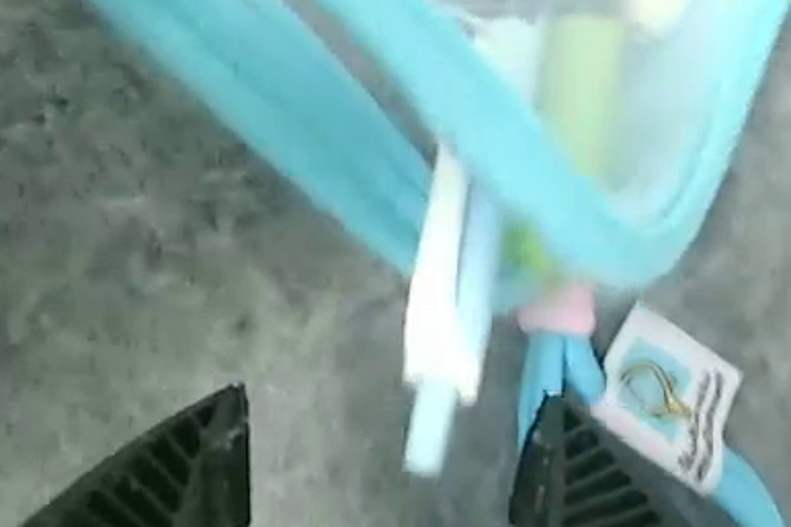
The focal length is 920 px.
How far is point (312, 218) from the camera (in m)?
0.18
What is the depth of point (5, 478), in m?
0.18
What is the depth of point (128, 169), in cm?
17.9
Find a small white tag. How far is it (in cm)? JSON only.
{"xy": [669, 396], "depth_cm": 19.2}
